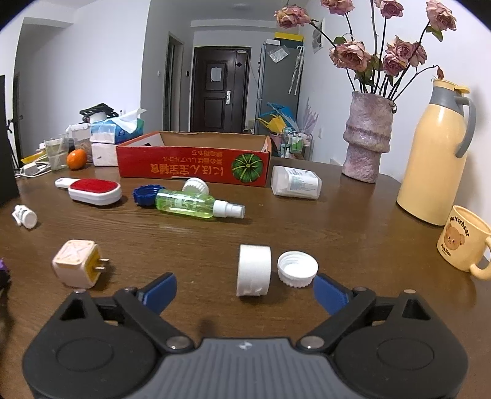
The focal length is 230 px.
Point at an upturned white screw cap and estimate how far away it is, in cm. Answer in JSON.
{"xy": [296, 272], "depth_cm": 21.2}
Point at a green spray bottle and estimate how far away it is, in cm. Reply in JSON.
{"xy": [196, 206], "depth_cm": 30.3}
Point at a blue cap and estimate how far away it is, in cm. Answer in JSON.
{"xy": [145, 195], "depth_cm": 32.2}
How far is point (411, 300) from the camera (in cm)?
7.1
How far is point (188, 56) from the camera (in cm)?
352.2
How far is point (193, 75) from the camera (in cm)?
391.3
